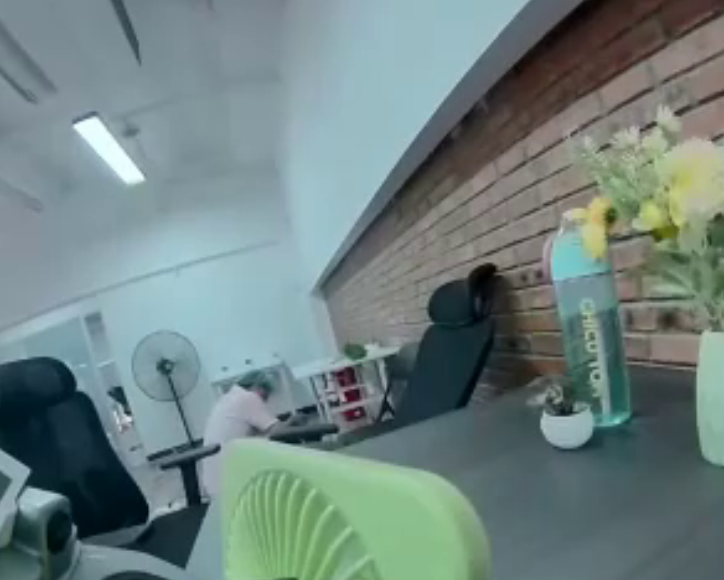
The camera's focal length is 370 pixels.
What is the true 3D distance from pixel (375, 271) to pixel (140, 506)? Roughly is fine.
168 cm
What is the true 3D distance from pixel (464, 457) to pixel (658, 234)? Roughly is fine.
34 cm
What is the true 3D distance from pixel (140, 87) to pixel (519, 224)? Roughly is fine.
316 cm
Which is closer to the camera if you compare pixel (140, 87) and pixel (658, 234)?
pixel (658, 234)
